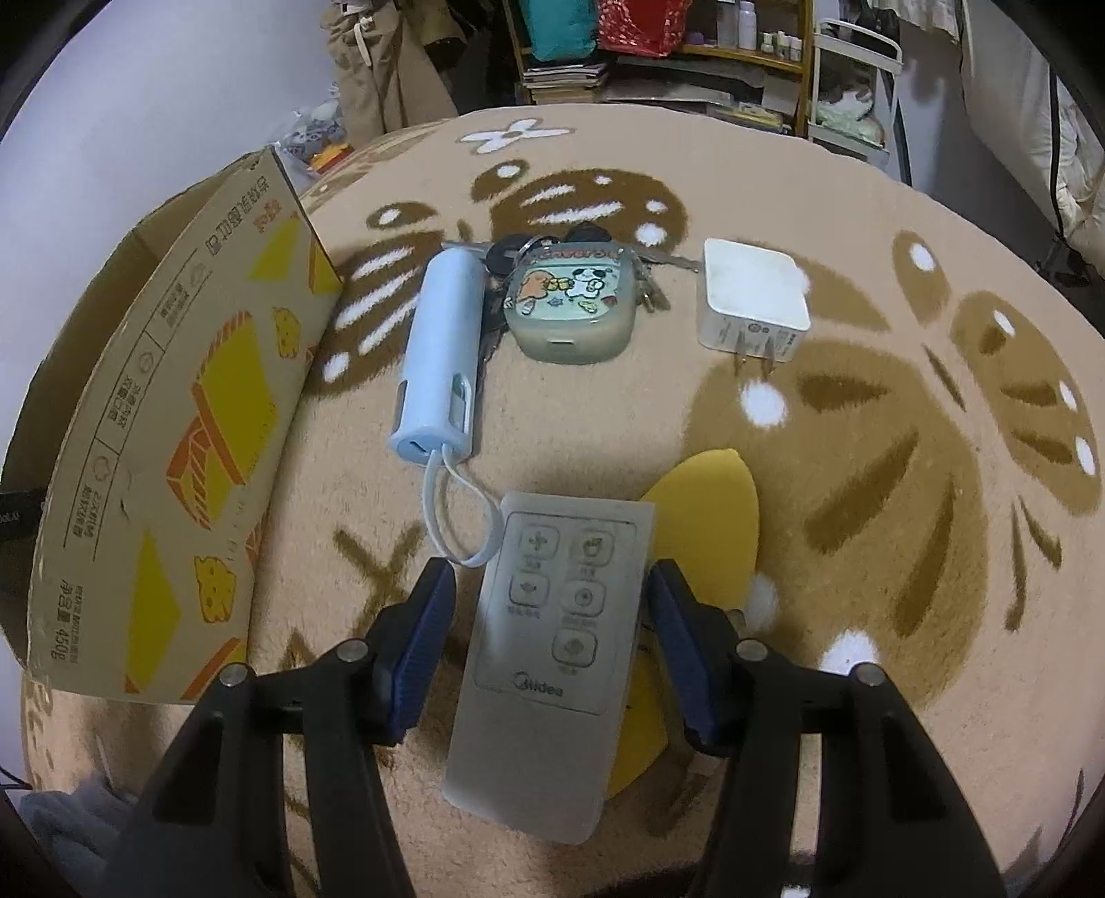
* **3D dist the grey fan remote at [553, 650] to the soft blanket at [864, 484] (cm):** 12.6
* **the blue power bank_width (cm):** 3.1
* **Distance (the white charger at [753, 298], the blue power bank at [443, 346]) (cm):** 12.4
